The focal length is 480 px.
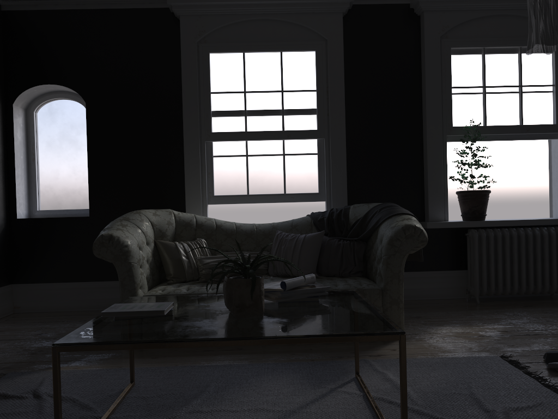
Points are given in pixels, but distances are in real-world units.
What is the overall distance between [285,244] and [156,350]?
1.55 metres

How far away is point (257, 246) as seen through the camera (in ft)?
16.2

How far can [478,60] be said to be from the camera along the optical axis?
5587 millimetres

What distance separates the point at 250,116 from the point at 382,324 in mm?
3851

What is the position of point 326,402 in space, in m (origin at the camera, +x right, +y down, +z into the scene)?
(0.27, 1.02, 2.69)

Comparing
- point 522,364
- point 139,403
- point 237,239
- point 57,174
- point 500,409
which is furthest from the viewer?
point 57,174

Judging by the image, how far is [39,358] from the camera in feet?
12.2

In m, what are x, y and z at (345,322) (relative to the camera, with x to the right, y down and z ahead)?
(0.30, 0.47, 2.20)

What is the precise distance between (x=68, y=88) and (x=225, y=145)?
195 cm

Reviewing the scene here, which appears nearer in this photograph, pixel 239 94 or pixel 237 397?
pixel 237 397

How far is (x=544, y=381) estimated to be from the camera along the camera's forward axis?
2.92 meters

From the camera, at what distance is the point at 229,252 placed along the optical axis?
481 cm

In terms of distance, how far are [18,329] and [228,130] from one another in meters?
2.98

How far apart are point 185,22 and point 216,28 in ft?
1.16

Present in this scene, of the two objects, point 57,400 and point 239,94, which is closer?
point 57,400

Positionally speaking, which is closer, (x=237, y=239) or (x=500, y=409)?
(x=500, y=409)

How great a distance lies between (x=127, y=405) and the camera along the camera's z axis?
8.95ft

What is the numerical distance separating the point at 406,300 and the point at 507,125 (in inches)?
92.2

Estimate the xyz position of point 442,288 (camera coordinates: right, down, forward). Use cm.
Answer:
(192, 82, 567)

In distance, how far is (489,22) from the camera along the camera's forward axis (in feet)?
18.3

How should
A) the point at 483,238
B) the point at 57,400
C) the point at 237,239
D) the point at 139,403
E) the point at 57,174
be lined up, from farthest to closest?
the point at 57,174, the point at 483,238, the point at 237,239, the point at 139,403, the point at 57,400

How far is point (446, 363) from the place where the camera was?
3306mm

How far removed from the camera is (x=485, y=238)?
5.31m
